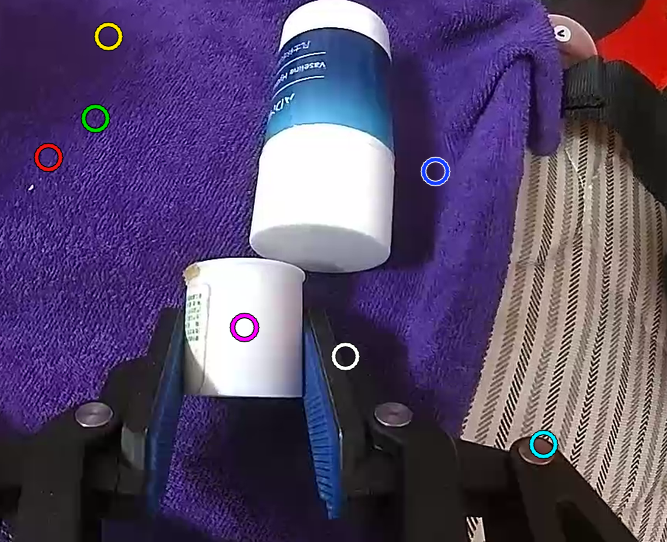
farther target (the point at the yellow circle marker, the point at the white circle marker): the point at the yellow circle marker
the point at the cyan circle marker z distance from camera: 7.5 centimetres
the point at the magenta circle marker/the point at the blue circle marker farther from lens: the point at the blue circle marker
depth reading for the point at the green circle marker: 13.5 centimetres
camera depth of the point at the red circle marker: 12.9 centimetres
